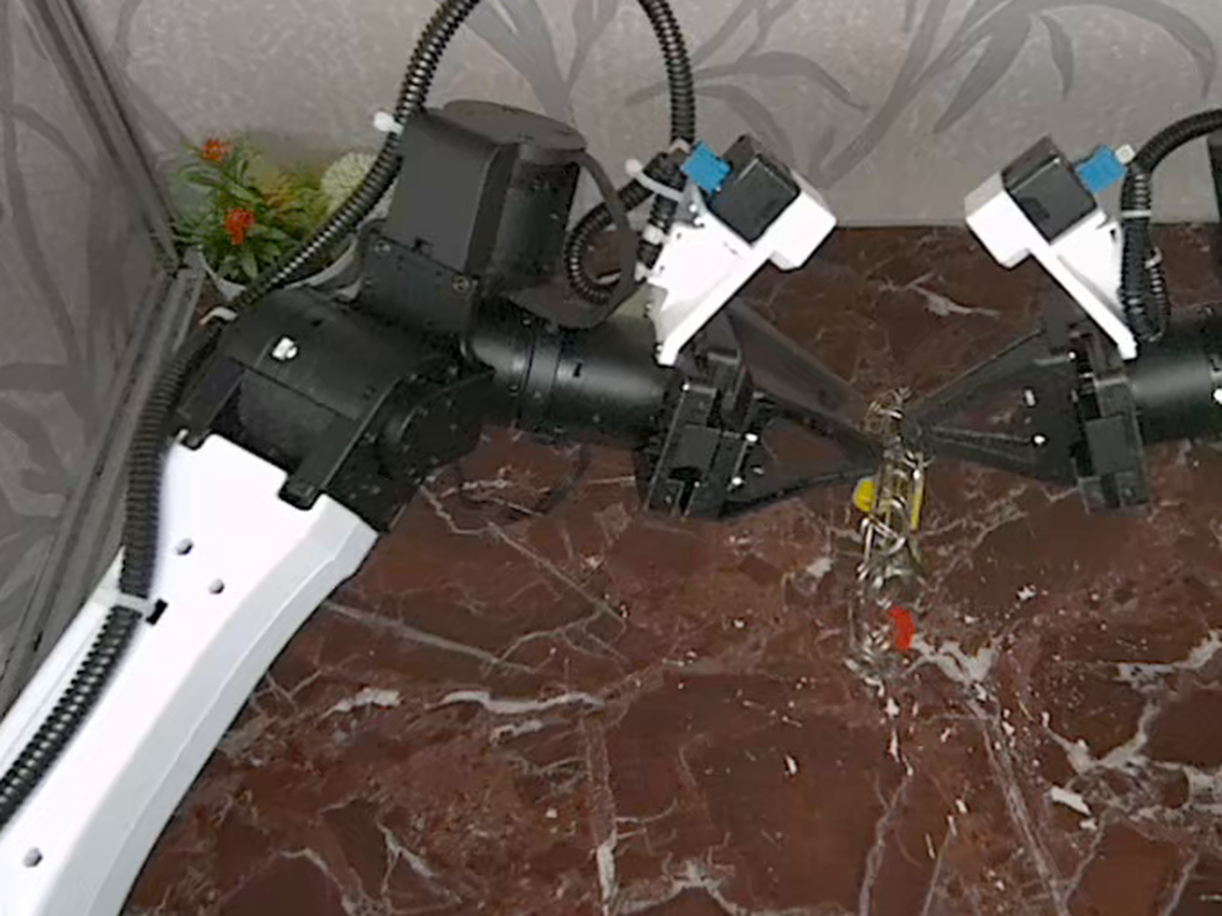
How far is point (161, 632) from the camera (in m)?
0.421
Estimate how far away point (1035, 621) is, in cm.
98.1
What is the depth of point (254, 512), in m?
0.436
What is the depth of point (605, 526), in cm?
102.9
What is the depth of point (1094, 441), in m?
0.538
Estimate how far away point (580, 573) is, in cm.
100.5
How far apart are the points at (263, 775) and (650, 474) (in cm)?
54.5
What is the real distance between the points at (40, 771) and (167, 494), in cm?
9.2
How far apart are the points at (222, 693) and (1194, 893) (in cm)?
67.0
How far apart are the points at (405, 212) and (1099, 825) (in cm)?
65.0
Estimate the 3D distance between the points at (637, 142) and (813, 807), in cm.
60.8
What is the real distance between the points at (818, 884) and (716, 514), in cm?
43.3
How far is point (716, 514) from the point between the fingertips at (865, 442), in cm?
8.4
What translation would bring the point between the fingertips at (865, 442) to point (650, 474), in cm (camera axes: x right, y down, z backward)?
-9.1, 0.8, 6.1
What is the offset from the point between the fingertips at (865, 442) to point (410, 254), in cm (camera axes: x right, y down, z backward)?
-17.8, -7.6, 9.0
